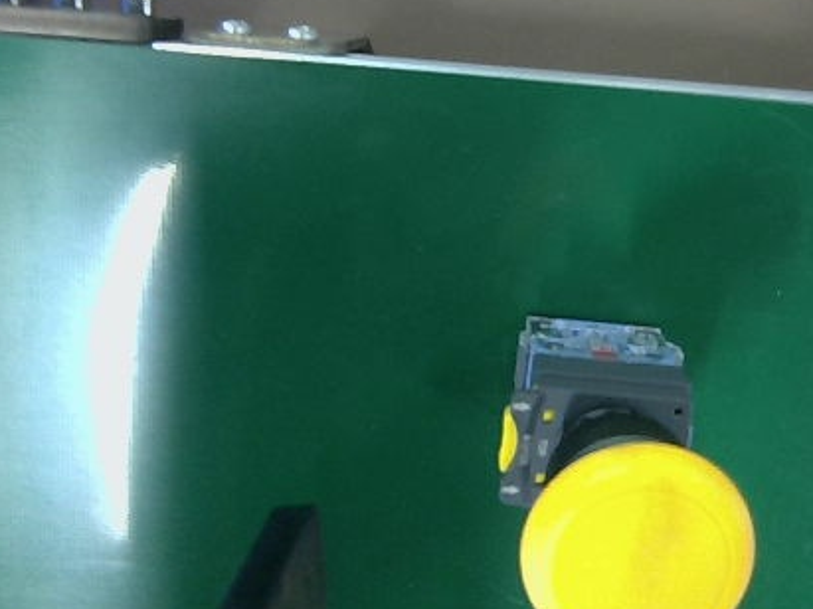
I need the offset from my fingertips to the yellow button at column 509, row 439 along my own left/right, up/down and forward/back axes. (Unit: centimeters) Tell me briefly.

1.5 cm left, 0.1 cm up and 3.6 cm forward from the fingertips.

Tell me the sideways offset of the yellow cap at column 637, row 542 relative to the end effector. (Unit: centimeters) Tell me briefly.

Maybe 0.7 cm right.

